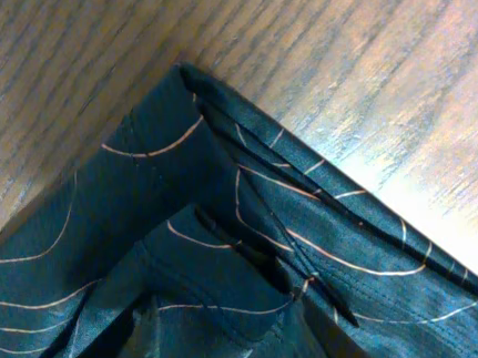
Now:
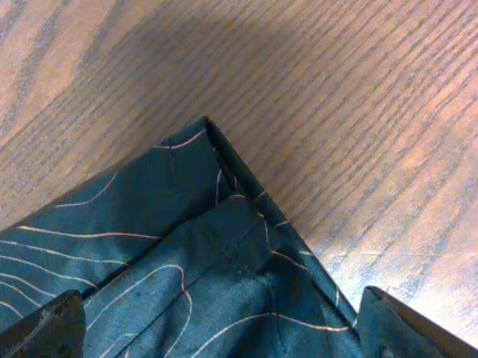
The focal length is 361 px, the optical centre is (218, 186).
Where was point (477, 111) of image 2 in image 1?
out of view
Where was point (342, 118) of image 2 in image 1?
out of view
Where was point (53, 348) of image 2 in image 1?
on the gripper
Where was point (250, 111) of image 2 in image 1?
out of view
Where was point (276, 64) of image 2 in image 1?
out of view
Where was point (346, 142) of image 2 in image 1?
out of view
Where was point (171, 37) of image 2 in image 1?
out of view
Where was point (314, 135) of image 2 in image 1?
out of view
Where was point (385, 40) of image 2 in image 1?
out of view
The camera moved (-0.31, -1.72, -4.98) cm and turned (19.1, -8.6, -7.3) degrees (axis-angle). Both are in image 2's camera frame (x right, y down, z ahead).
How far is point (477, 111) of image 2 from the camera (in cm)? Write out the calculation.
Same point in image 1: out of view, so can't triangulate
Depth by eye ≈ 14.0 cm
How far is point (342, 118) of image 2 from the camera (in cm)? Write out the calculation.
Same point in image 1: out of view, so can't triangulate
Depth by eye ≈ 14.6 cm
